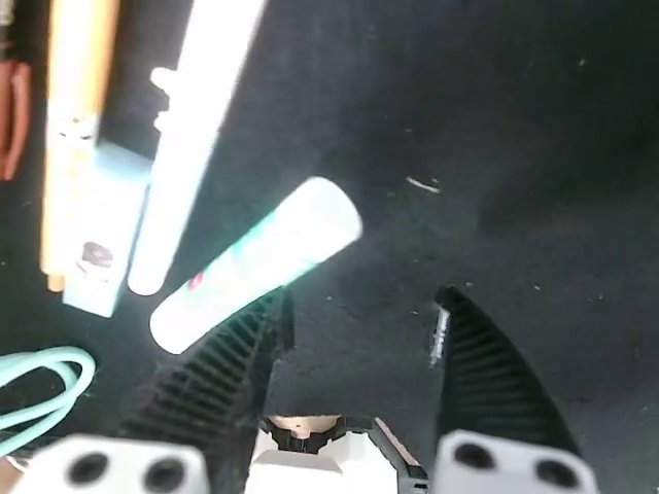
I need to know: is the spot at (425, 127) nearer the camera than the spot at (653, 247) is?
Answer: yep
How far does the tube near (258, 262) lie from the point of view of this shot (cm)?
Answer: About 13.3 centimeters.
Give me the depth of the spot at (454, 221). Report lengths in cm.
Answer: It's 13.8 centimeters away.
Given the spot at (571, 414) and the spot at (345, 234), return the one farther from the camera.
Answer: The spot at (571, 414) sits farther back.
Which has more distance from the camera: the spot at (506, 32) or the spot at (177, 240)?
Answer: Looks like the spot at (177, 240).
What's the length of the vector from the spot at (425, 127) to the tube near (258, 262) (cm)?
Answer: Looks like 5.8 centimeters.
how far the spot at (177, 240) from the spot at (571, 414)
Report lengths in cm.
Answer: About 18.4 centimeters, straight-line.
